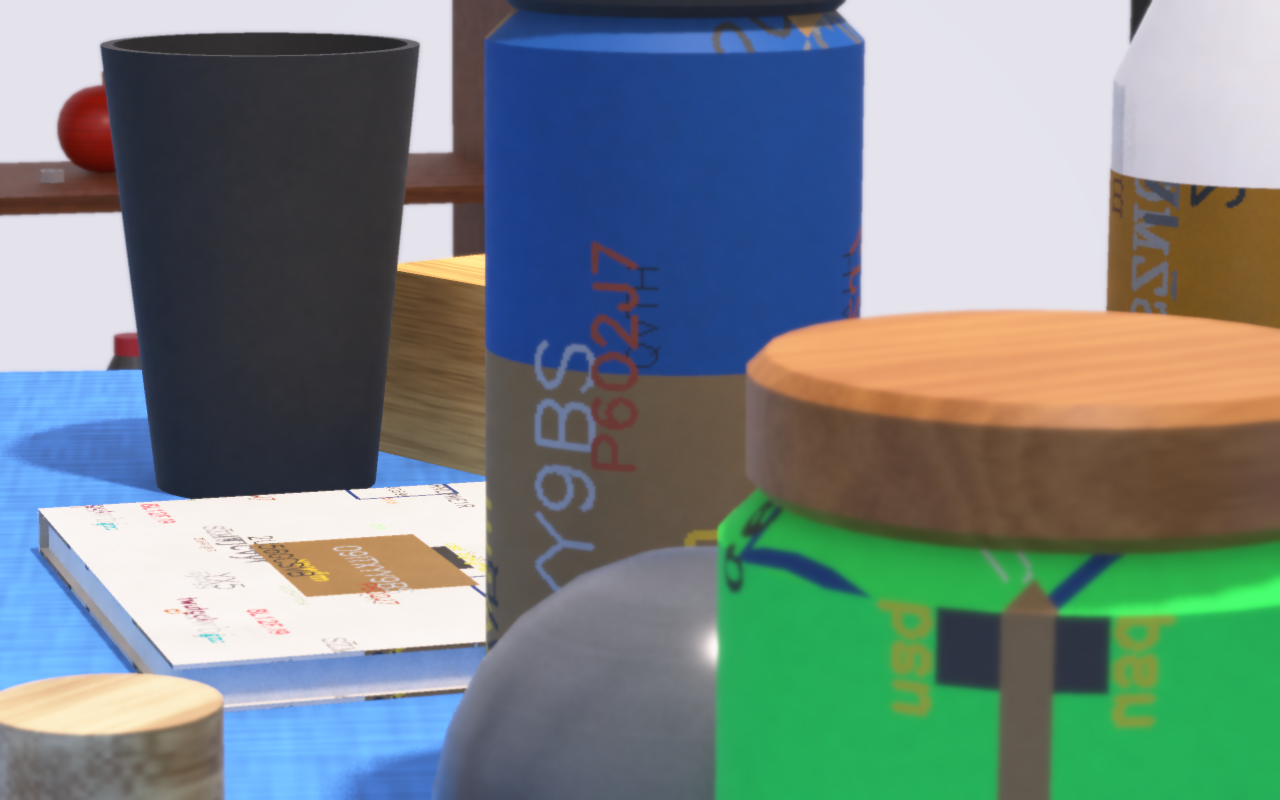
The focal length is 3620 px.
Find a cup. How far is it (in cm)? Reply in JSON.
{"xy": [262, 249], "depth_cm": 85.2}
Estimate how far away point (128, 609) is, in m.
0.717
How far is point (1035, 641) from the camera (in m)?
0.354
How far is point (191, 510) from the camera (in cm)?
81.2
